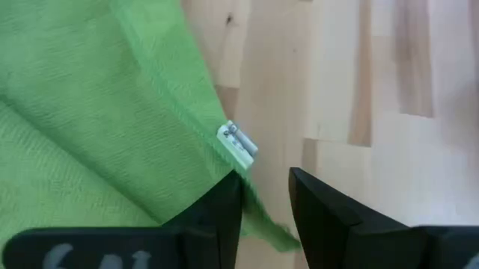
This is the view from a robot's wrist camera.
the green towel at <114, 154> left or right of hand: left
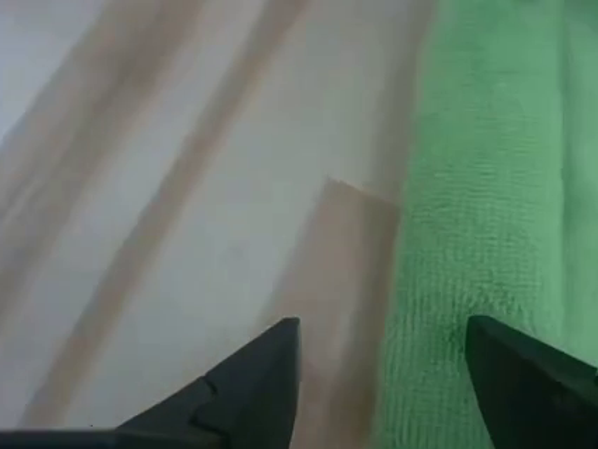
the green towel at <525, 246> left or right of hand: right
